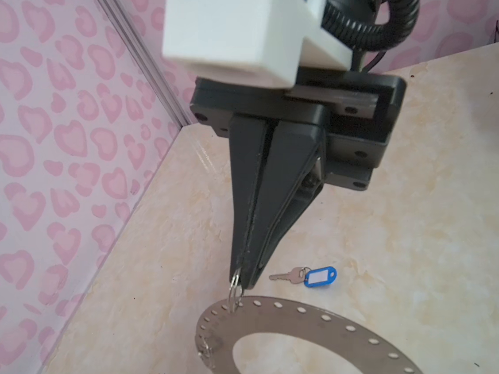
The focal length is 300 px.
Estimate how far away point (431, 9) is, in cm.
54.7
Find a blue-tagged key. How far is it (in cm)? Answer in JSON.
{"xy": [318, 277], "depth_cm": 38.5}
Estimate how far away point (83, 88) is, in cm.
65.8
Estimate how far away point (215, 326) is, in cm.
18.3
